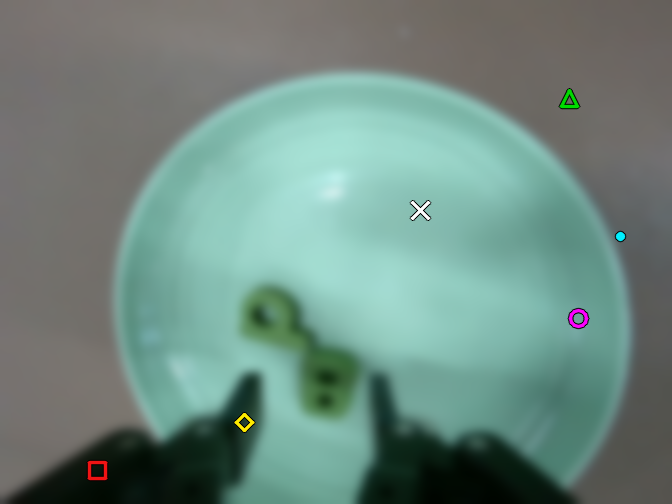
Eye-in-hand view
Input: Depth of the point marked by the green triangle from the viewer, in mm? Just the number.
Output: 148
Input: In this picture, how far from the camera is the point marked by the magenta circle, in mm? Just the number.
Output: 148
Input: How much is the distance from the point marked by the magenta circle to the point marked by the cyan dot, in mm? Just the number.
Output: 38
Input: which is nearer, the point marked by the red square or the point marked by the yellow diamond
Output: point marked by the red square
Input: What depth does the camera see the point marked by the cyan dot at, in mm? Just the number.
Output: 156
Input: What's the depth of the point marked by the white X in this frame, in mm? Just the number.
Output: 160
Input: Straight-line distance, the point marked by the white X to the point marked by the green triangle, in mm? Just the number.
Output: 67
